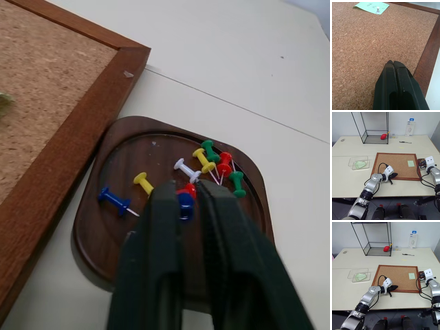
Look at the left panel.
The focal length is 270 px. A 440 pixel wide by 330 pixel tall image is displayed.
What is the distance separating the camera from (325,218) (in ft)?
0.573

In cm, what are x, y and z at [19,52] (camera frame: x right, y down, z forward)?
(-8.1, -6.3, 14.7)

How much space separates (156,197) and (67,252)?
0.156 ft

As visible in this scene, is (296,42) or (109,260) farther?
(296,42)

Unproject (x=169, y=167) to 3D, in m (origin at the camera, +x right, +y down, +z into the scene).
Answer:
(0.002, 0.001, 0.143)

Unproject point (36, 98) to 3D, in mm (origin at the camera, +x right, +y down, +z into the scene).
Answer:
(-63, -33, 131)

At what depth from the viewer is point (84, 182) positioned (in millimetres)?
121

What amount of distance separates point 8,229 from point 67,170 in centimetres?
3.1

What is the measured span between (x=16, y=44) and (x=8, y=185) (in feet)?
0.309

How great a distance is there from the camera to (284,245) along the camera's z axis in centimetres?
14.9

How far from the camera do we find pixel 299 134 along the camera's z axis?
0.752 feet

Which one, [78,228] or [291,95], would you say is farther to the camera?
[291,95]

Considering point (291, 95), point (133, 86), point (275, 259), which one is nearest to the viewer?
point (275, 259)

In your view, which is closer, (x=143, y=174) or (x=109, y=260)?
(x=109, y=260)

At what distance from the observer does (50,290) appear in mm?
92

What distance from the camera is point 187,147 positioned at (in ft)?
0.515

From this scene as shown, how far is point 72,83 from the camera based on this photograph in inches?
5.78

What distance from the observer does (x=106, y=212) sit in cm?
11.1

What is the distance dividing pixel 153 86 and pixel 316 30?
0.412 metres

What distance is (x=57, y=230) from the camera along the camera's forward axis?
0.107 metres

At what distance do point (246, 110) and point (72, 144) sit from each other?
0.504 feet

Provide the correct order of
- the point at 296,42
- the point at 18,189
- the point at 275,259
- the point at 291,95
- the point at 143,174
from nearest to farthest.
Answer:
the point at 275,259 < the point at 18,189 < the point at 143,174 < the point at 291,95 < the point at 296,42

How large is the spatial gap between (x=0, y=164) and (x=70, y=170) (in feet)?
0.088
